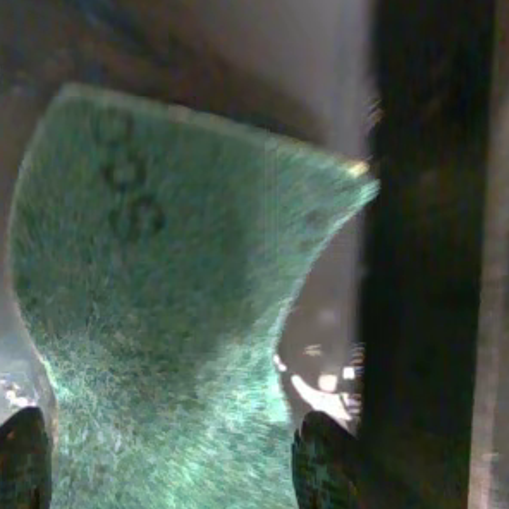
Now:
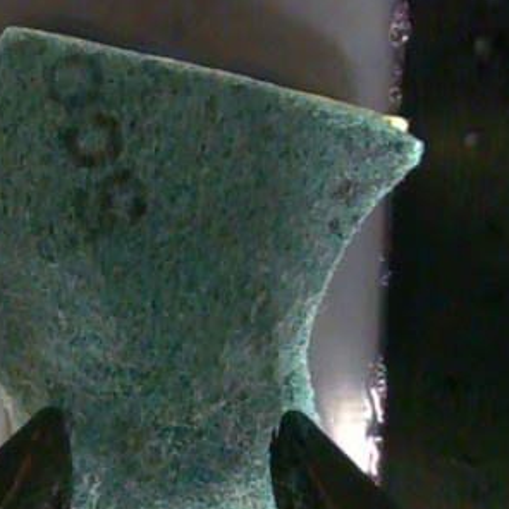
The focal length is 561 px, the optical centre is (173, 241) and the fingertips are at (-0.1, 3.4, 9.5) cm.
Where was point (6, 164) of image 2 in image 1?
[60, 188]
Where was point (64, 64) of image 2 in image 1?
[106, 116]
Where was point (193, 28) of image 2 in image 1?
[207, 92]
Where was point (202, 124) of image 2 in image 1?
[208, 163]
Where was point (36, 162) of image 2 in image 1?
[83, 188]
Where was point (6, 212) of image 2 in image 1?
[58, 224]
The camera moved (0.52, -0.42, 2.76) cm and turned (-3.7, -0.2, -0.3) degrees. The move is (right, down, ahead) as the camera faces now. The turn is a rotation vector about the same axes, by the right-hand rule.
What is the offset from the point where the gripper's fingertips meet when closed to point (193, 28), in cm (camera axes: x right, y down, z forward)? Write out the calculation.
In image 1: (207, 92)
Lens distortion: small
With the camera's turn undone = (207, 92) rotated by (3.7, 0.2, 0.3) degrees = (211, 53)
Parallax in y = 53 - 28 = 25 px
Pixels from centre = 53 - 241 = -188 px
Depth = (focal length * move down - pixels from centre * move ahead) / parallax = (561 * (-0.42) - (-188) * 2.76) / 25 = (-235.62 - (-518.88)) / 25 = 283.26 / 25 = 11.3 cm
Right of the camera = (x - centre x) * depth / focal length = (193 - 173) * 11.3 / 561 = 0.4 cm
Down from the camera = (y - centre y) * depth / focal length = (28 - 241) * 11.3 / 561 = -4.3 cm
Offset = (right, down, depth) - fingertips = (0.4, -4.3, 11.3) - (-0.1, 3.4, 9.5) = (0.5, -7.7, 1.8) cm
Between the fingers? no
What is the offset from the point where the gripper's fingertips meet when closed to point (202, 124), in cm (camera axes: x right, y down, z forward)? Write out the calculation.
In image 1: (208, 163)
Lens distortion: small
With the camera's turn undone = (208, 163) rotated by (3.7, 0.2, 0.3) degrees = (211, 126)
Parallax in x = 211 - 202 = 9 px, too small to triangulate
Estimated depth: about 9.9 cm
Right of the camera = (x - centre x) * depth / focal length = (202 - 173) * 9.9 / 561 = 0.5 cm
Down from the camera = (y - centre y) * depth / focal length = (124 - 241) * 9.9 / 561 = -2.1 cm
Offset = (right, down, depth) - fingertips = (0.5, -2.1, 9.9) - (-0.1, 3.4, 9.5) = (0.6, -5.5, 0.4) cm
Between the fingers? no
